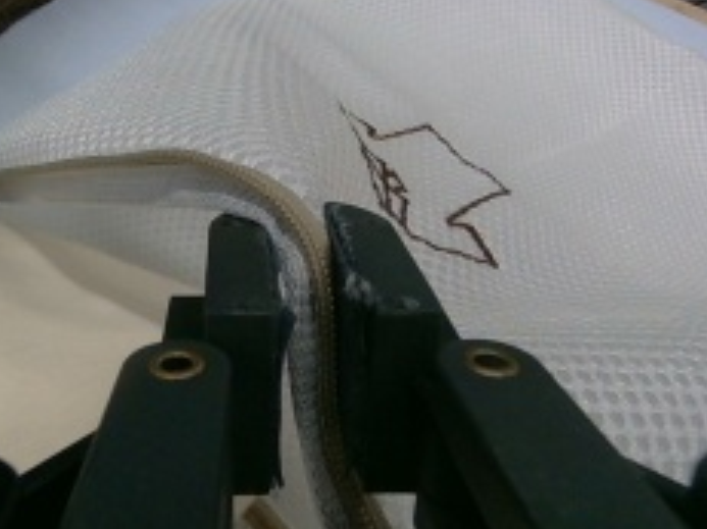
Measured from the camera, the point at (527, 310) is 9 inches away.
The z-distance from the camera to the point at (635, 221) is 10 inches.
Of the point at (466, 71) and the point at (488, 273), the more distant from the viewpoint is the point at (466, 71).
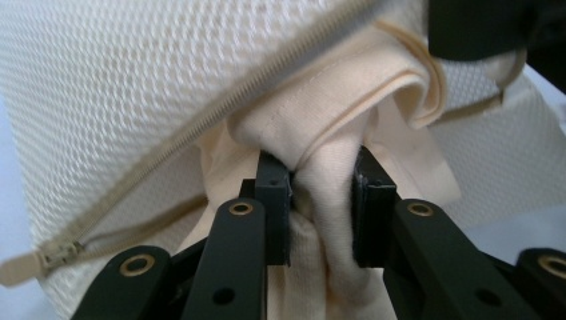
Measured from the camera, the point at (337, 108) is 3 inches away.
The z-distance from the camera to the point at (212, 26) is 3 inches.
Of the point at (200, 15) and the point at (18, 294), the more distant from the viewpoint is the point at (18, 294).
